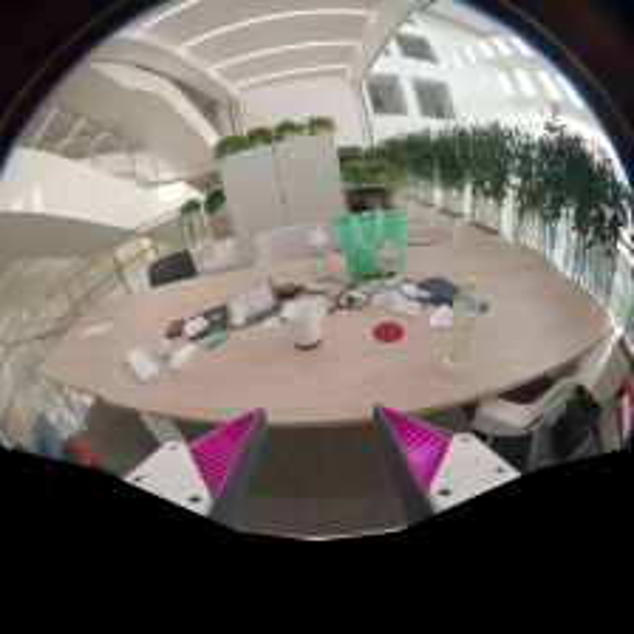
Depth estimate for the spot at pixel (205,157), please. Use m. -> About 5.32 metres
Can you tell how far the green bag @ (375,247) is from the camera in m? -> About 0.92 metres
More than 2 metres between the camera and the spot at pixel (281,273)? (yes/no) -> No
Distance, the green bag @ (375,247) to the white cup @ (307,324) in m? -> About 0.47 metres
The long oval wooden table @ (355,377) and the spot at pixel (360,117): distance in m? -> About 7.46 metres
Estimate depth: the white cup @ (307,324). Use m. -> About 0.64 metres
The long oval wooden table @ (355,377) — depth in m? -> About 0.56 metres
